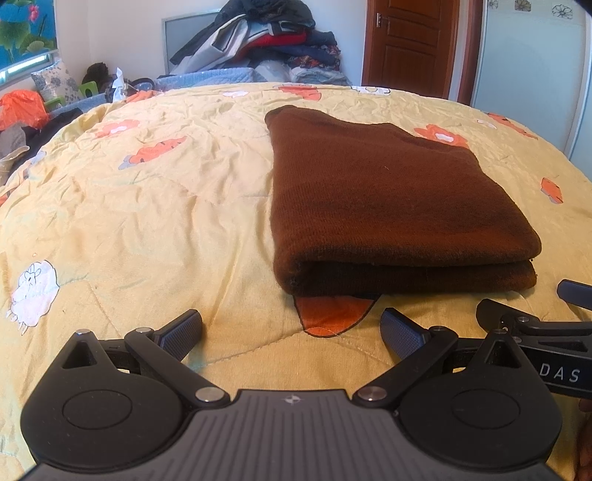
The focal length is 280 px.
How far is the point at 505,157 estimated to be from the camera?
1.348ft

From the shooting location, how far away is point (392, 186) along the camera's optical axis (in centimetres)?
19.6

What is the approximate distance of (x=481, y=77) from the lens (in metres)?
1.053

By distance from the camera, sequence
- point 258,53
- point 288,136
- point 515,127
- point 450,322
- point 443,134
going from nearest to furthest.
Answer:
point 450,322 < point 288,136 < point 443,134 < point 515,127 < point 258,53

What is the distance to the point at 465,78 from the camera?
1.132 meters

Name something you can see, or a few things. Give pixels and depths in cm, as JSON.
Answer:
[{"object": "quilt", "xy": [148, 222], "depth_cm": 22.7}]

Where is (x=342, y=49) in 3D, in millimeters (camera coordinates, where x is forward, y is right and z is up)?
(1901, 422, 1733)

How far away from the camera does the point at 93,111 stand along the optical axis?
500 millimetres

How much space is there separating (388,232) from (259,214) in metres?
0.114

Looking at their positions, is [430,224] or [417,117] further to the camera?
[417,117]

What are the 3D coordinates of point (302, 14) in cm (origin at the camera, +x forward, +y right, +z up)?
(145.3, 6.2, 168.7)

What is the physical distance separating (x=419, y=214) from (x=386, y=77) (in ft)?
8.248

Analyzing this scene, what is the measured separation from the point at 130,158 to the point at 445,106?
77.7 cm

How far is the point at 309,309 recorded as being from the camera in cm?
17.4

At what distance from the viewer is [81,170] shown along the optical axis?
0.318 meters

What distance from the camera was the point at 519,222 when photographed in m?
0.184

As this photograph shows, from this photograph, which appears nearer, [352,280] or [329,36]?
[352,280]

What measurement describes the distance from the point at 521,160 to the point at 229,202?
0.570 m
